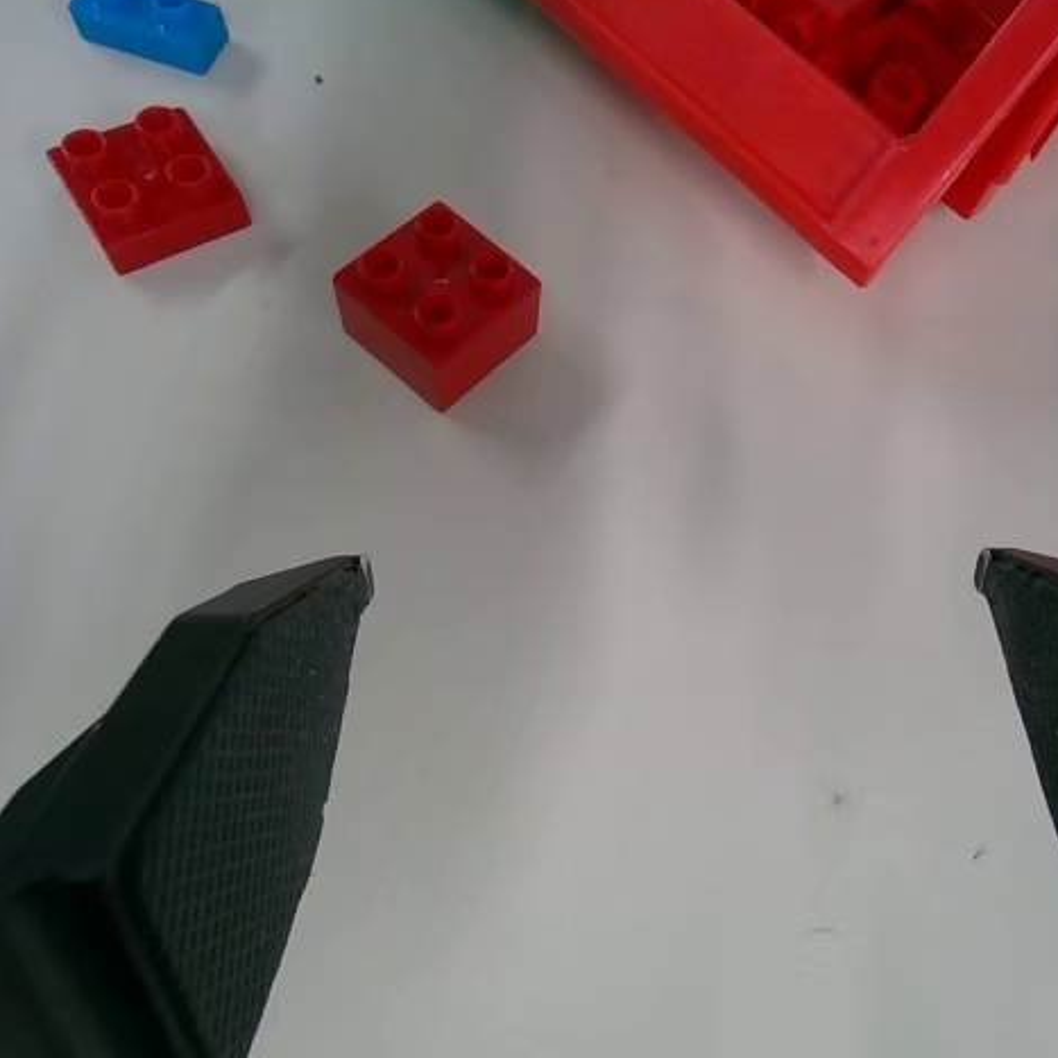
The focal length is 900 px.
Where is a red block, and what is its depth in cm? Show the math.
Position in the image: (148, 184)
Edge pixels: (116, 127), (187, 248)
Span in pixels = √((187 − 116)² + (248 − 127)²) = 140 px
True span ≈ 3.3 cm
Depth = focal length × true span / span in pixels = 900 × 3.3 / 140 = 21.2 cm
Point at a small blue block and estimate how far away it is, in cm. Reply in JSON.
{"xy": [123, 14], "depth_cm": 22.5}
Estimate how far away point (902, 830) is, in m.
0.186
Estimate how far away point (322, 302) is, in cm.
22.3
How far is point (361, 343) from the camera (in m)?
0.212
